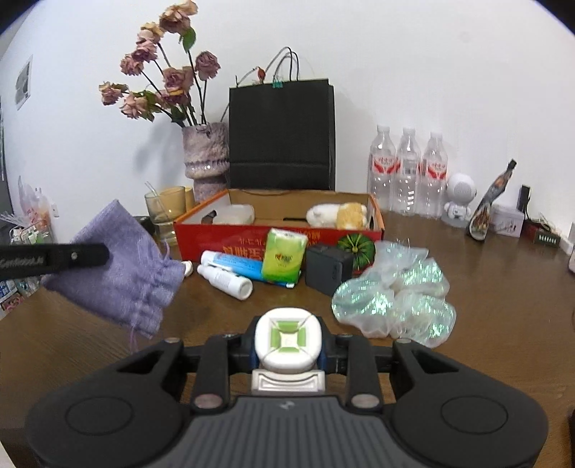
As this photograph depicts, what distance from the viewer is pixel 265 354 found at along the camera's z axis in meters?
0.093

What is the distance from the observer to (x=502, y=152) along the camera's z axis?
0.497 meters

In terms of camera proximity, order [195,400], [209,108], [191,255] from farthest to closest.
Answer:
[209,108] > [191,255] > [195,400]

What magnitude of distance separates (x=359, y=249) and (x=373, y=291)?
11.0cm

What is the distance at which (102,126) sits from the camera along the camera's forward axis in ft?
2.731

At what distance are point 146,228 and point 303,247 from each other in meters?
0.393

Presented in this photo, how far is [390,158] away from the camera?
0.582 meters

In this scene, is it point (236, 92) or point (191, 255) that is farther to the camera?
point (236, 92)

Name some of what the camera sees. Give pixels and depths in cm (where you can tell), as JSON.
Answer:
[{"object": "open red cardboard box", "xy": [215, 237], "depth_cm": 40.6}, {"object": "dark grey box", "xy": [327, 268], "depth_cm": 33.4}, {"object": "green tissue pack", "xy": [284, 257], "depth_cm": 34.7}, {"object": "small white spray bottle", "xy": [226, 279], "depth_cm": 34.0}, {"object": "black paper bag", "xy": [282, 133], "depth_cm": 57.2}, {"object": "shiny crumpled clear plastic bag", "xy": [395, 299]}]

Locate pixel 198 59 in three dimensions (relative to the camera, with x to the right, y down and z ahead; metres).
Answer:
(-0.206, -0.465, 0.471)

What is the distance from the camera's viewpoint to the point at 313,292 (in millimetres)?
354

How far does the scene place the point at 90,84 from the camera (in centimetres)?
75.5

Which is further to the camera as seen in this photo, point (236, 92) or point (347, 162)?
point (347, 162)

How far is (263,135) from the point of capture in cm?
58.8

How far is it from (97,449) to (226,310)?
294mm

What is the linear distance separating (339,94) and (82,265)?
665 mm

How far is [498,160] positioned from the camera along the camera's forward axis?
511 mm

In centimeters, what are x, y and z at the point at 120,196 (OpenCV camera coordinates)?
(-71.0, -26.9, 95.8)
